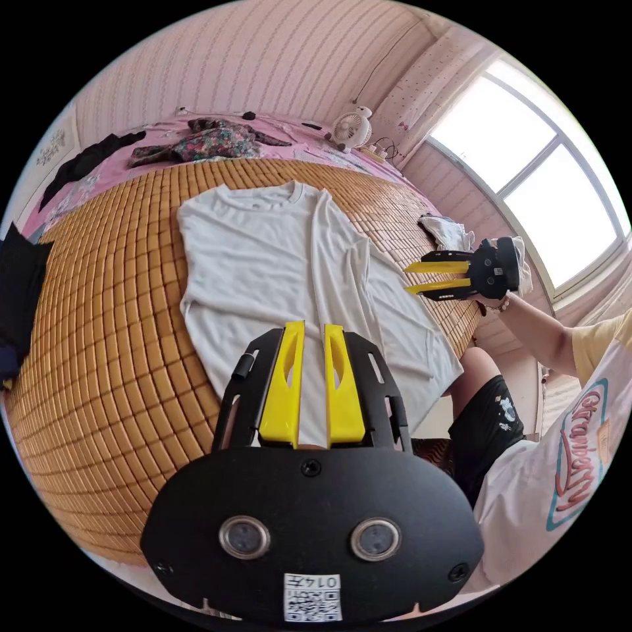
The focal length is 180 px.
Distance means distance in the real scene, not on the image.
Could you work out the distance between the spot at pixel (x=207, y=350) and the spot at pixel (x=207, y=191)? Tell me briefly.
Estimated: 33.3 cm.
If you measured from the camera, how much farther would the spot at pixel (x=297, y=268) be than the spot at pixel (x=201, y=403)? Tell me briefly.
Looks like 12.9 cm.
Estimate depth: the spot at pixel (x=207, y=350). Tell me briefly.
The camera is 20.1 cm from the spot at pixel (x=207, y=350).
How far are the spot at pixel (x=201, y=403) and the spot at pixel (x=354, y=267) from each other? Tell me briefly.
Roughly 35.0 cm.
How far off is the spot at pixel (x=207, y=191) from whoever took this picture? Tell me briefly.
Estimated at 28.5 cm.
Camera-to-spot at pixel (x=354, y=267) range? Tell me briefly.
36.6 cm or so.
